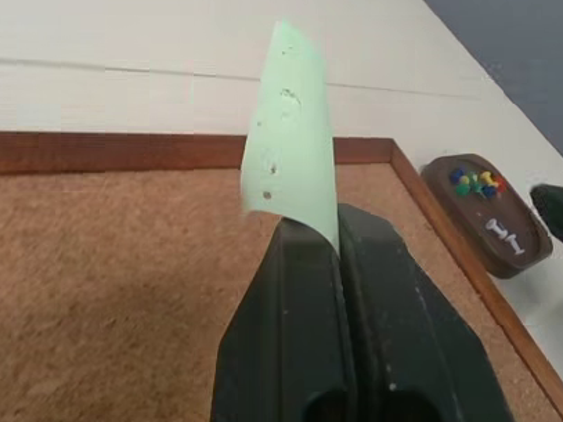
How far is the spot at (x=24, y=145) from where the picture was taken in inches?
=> Its depth is about 7.3 in.
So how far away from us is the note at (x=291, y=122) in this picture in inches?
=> It's roughly 4.0 in from the lens.
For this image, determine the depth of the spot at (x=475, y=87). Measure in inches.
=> Somewhere near 21.7 in.
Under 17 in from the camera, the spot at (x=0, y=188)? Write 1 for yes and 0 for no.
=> 1
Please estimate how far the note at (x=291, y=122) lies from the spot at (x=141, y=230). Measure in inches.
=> Around 4.3 in.
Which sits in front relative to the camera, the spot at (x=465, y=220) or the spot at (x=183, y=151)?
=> The spot at (x=183, y=151), it seems.
